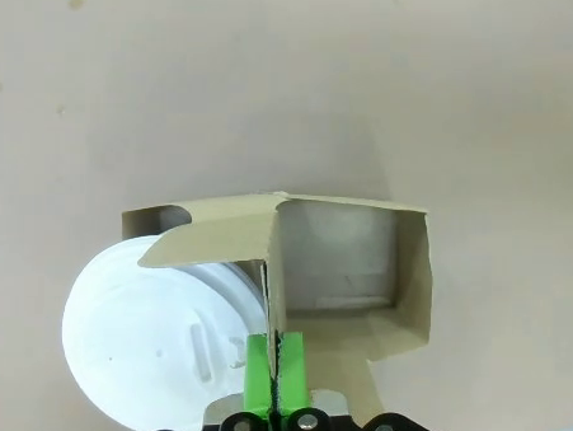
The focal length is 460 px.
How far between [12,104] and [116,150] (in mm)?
107

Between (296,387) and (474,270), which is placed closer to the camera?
(296,387)

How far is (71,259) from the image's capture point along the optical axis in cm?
33.9

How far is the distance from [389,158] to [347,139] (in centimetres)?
3.5

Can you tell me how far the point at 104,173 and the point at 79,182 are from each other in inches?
0.90

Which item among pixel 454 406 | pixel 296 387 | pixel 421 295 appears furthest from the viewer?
pixel 454 406

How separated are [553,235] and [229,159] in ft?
0.904

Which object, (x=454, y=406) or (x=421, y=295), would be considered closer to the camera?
(x=421, y=295)

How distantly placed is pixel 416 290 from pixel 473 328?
7.3 cm

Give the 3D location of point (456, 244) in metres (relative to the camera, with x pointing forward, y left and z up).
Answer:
(0.346, -0.134, -0.022)

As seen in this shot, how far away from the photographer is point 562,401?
0.358 m

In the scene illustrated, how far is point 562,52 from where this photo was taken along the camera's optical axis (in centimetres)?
33.9

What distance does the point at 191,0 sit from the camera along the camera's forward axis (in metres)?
0.329

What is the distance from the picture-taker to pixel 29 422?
1.135ft

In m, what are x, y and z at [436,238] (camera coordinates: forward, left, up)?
(0.345, -0.117, -0.017)

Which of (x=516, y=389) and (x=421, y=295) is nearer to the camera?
(x=421, y=295)

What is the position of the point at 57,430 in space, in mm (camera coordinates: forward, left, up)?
(347, 205, -192)

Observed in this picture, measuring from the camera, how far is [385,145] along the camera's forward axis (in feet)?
1.115

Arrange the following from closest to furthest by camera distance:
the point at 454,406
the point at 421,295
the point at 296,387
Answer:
the point at 296,387 < the point at 421,295 < the point at 454,406

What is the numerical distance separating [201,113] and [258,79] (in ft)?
0.163

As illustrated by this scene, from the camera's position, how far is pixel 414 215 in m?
0.330

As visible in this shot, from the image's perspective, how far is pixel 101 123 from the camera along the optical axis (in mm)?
333

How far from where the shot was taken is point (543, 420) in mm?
359
